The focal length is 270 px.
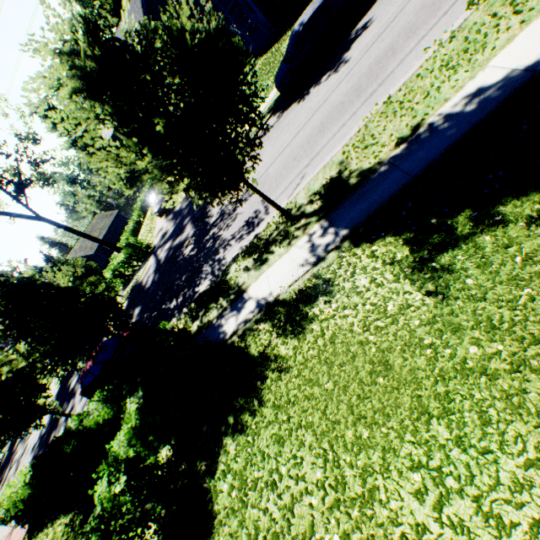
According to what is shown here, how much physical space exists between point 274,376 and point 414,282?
123 inches

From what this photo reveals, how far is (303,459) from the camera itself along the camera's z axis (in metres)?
3.91

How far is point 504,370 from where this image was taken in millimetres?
2748

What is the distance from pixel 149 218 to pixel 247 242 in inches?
1075

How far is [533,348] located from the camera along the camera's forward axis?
2652 mm

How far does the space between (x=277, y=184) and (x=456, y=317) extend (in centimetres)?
802

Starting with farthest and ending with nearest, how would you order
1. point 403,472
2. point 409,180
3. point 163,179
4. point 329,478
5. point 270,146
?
1. point 270,146
2. point 163,179
3. point 409,180
4. point 329,478
5. point 403,472

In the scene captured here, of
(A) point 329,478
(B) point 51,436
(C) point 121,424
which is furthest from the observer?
(B) point 51,436

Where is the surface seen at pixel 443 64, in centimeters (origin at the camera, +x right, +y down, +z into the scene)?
(387, -459, 603)

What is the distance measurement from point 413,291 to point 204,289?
7917mm

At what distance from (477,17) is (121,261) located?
25.4 m

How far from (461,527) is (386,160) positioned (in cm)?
599

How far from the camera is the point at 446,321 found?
341 centimetres

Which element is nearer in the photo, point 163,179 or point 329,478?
point 329,478

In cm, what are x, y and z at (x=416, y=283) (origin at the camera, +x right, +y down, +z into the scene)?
(222, 21, 409)

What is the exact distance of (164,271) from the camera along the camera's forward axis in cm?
1684

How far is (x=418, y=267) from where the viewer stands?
4.19m

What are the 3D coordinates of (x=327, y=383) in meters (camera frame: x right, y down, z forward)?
(0.92, 1.82, 4.32)

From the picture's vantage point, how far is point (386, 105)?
6867 millimetres

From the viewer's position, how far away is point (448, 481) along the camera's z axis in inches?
104

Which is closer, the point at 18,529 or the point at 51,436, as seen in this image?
the point at 18,529

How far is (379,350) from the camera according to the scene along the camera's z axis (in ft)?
12.9
